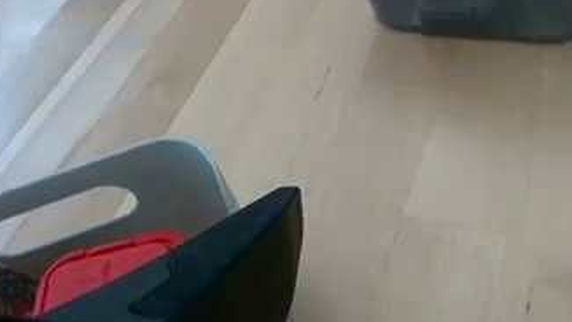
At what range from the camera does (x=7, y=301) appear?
0.20m

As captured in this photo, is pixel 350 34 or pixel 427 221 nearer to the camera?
pixel 427 221

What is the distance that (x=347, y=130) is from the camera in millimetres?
284

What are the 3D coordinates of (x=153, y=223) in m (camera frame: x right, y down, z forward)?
(-0.046, 0.022, 0.220)

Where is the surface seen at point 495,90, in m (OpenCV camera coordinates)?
(0.104, -0.035, 0.267)

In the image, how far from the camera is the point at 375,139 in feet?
0.90

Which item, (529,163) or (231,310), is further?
(529,163)

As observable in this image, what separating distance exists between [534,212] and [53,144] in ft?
0.86

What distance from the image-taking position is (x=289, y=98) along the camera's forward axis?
307 millimetres

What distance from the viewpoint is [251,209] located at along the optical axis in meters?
0.10

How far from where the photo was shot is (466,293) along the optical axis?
0.727 feet

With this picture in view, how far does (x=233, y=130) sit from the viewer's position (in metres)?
0.31

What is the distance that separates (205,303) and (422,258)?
7.06 inches

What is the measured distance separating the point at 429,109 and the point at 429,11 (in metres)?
0.05

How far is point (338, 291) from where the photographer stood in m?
0.24

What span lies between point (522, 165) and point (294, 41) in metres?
0.15

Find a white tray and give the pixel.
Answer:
(97, 209)

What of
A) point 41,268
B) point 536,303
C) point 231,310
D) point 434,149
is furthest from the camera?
point 434,149
